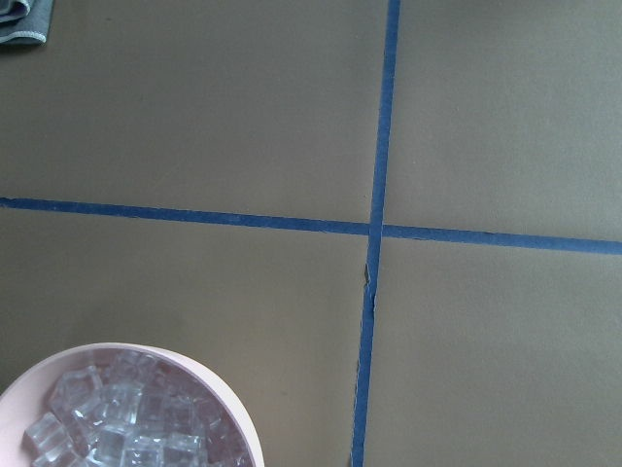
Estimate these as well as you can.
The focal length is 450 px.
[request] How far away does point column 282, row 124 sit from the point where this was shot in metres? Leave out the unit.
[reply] 0.392
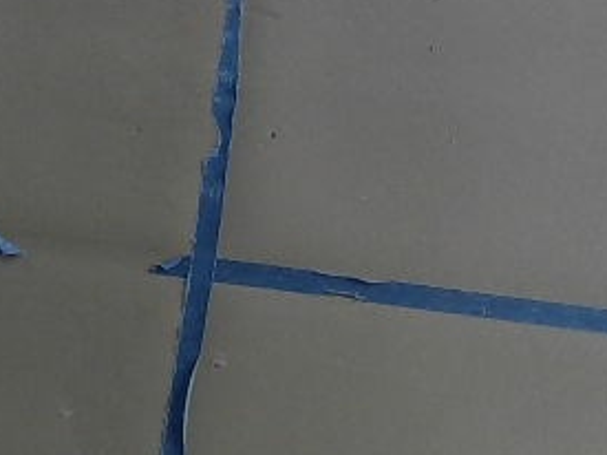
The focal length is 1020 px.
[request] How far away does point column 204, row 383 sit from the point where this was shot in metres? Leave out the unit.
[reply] 0.413
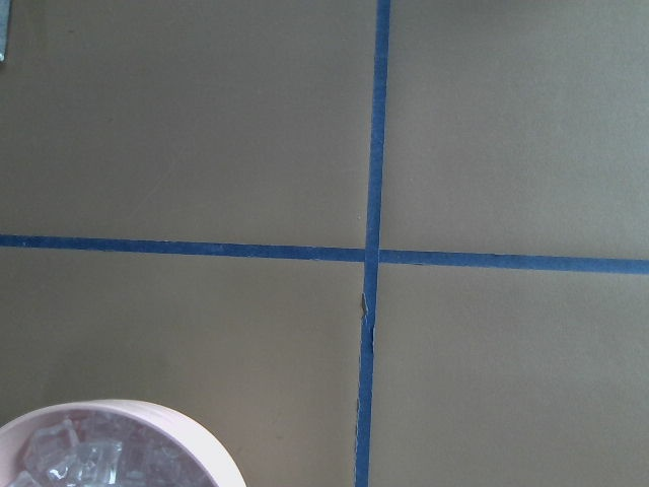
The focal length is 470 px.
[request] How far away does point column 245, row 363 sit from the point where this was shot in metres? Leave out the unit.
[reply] 0.362
